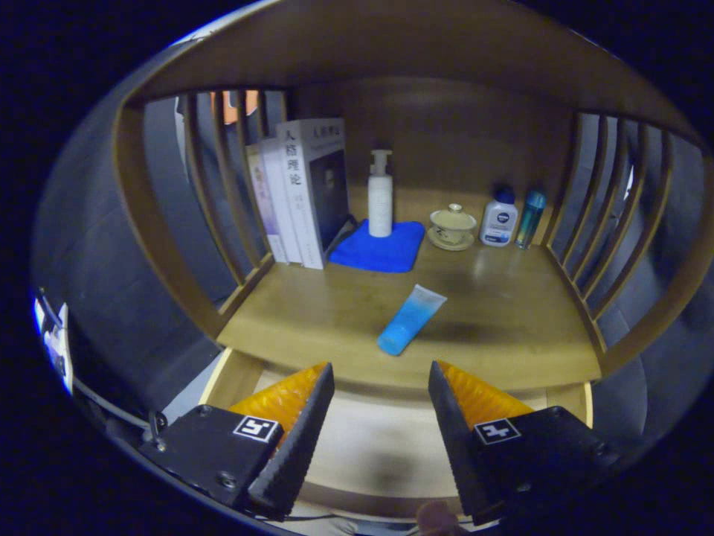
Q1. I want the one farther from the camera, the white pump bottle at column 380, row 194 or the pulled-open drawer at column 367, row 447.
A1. the white pump bottle

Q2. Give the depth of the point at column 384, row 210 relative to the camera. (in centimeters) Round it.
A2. 41 centimeters

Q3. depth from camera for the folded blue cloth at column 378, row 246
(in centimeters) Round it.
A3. 41 centimeters

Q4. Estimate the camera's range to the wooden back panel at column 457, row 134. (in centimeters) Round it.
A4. 32 centimeters

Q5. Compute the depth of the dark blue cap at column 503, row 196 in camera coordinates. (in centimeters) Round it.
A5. 34 centimeters

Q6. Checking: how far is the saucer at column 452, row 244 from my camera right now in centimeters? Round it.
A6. 39 centimeters

